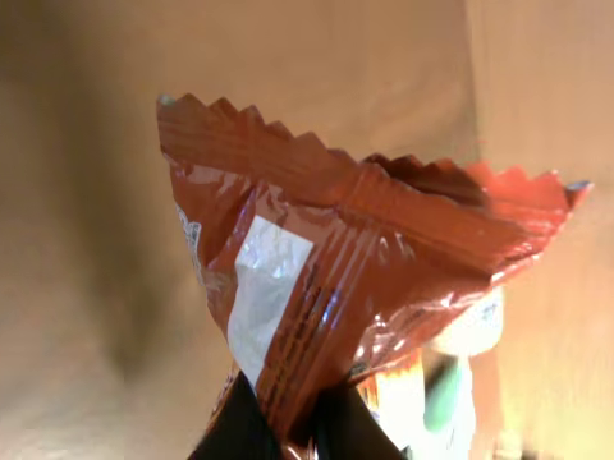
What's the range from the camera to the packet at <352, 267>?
7.3 cm

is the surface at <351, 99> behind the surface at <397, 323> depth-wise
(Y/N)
Y

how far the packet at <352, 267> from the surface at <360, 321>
0.9 cm

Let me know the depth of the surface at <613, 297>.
44.1 cm

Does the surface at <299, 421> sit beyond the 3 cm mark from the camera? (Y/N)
Y

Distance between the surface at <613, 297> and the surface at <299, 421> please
48.8 cm

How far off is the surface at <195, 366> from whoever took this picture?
21.7 cm

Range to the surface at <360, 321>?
7.3 cm

